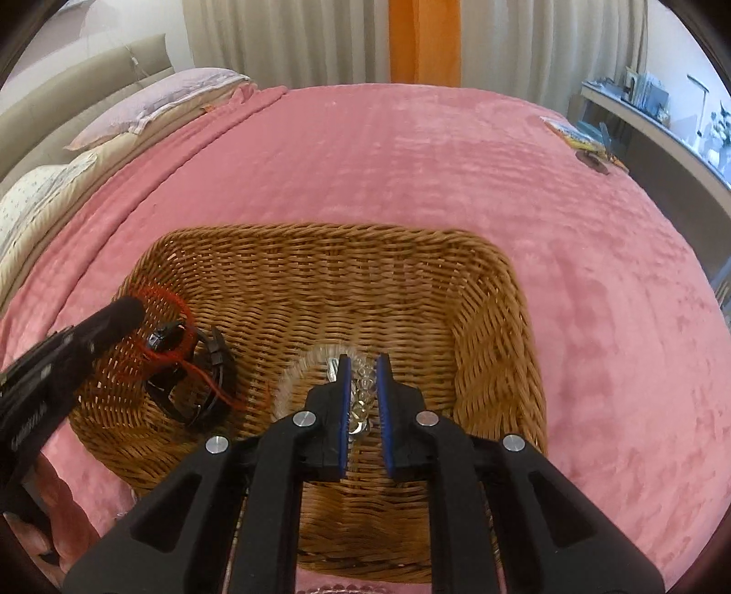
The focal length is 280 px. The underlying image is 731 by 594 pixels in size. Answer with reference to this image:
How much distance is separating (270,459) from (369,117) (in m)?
0.665

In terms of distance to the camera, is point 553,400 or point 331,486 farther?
point 553,400

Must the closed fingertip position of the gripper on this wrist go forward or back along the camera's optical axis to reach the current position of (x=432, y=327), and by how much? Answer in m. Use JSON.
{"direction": "forward", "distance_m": 0.063}

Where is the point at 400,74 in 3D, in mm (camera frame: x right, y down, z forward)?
(222, -1344, 1295)

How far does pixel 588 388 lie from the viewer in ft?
0.511

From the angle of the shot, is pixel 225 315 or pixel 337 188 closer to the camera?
pixel 225 315

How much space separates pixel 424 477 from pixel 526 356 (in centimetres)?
8.3

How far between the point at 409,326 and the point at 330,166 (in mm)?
293

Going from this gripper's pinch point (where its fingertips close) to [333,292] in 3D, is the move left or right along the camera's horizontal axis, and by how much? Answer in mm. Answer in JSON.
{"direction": "left", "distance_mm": 23}

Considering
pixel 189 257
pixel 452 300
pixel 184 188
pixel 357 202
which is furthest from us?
pixel 184 188

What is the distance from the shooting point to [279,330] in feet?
0.657

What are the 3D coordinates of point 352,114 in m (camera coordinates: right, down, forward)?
(-0.029, -0.439, 0.575)

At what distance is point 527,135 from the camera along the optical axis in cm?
49.0

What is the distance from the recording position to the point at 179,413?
13.6 cm

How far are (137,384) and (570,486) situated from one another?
264mm

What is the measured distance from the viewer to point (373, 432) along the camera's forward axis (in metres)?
0.148

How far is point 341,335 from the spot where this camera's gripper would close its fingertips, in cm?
6.7

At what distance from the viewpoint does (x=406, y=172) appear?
1.160 ft

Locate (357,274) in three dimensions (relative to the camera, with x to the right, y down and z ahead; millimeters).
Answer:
(-5, -16, 195)

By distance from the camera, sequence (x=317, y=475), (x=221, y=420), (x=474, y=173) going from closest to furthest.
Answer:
(x=317, y=475), (x=221, y=420), (x=474, y=173)

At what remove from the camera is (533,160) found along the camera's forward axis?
1.300ft

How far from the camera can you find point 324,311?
208 mm

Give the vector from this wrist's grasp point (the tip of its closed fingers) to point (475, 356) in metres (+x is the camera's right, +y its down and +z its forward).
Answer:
(0.065, -0.002, 0.026)

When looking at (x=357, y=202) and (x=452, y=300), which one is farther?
(x=357, y=202)

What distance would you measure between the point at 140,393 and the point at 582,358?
1.171 feet

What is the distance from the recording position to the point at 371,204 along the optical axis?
30.6 centimetres

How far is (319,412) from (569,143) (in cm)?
79.9
